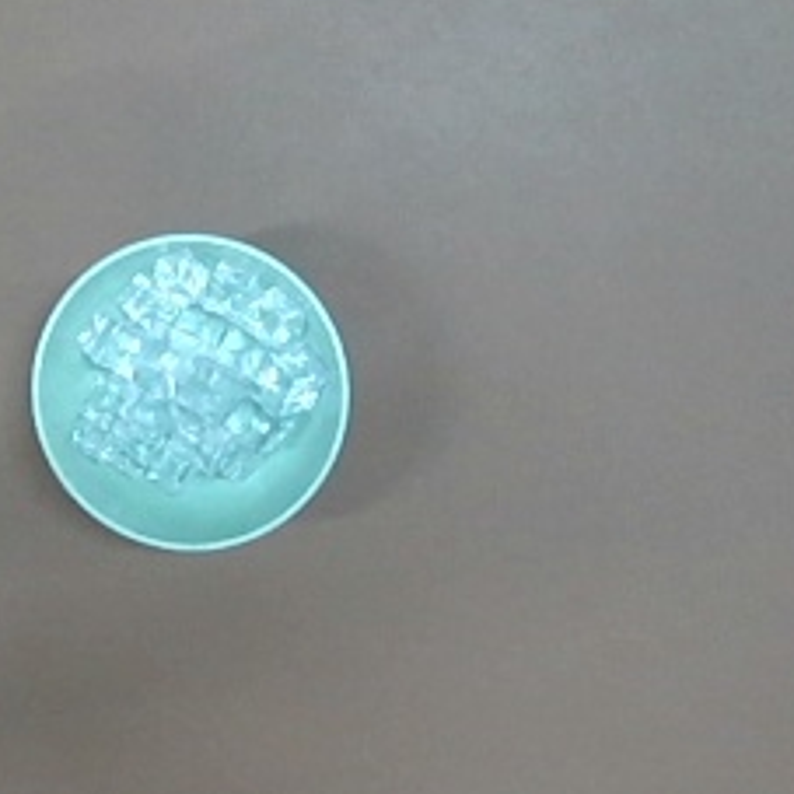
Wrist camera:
**Question:** Width across the green bowl near x=211, y=512, please. [cm] A rough figure will do.
**Answer:** 14 centimeters.

